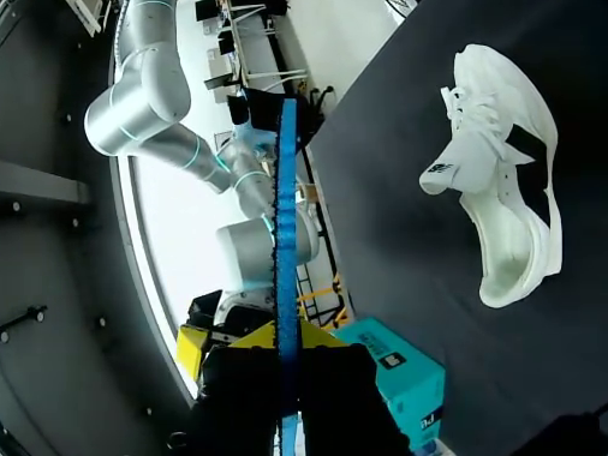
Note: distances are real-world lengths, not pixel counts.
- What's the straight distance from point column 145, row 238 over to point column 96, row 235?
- 2.3 ft
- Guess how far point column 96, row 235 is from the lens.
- 7.8 ft
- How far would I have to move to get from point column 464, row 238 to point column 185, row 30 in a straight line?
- 15.4 ft
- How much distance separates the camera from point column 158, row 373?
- 8.6 ft
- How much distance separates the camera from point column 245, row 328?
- 0.7 ft
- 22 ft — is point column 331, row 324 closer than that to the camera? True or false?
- true
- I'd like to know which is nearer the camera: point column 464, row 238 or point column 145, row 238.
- point column 464, row 238
